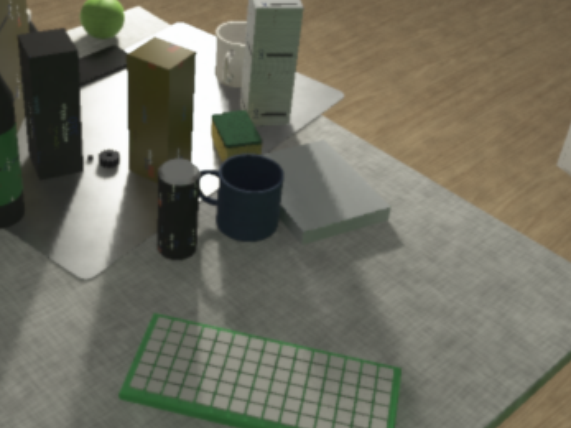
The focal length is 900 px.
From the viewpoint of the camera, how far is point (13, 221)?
3.924 ft

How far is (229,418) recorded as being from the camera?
97.5 cm

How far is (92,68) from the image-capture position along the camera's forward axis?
59.89 inches

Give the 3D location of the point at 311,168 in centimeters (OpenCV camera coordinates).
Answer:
(3.8, -6.7, 132.9)

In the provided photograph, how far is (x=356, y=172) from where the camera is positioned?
4.374 feet

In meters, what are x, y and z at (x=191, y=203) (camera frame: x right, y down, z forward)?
(-0.118, -0.013, 1.123)

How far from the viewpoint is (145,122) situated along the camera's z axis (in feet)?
4.089

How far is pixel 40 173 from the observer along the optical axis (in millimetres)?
1272

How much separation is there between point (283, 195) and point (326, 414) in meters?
0.376

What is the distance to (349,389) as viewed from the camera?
1.021 meters

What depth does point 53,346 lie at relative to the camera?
104.3cm

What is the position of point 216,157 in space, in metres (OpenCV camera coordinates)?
(-0.106, -0.087, 1.367)

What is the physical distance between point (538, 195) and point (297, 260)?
1786 millimetres

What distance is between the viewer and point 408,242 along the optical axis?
125.8 cm
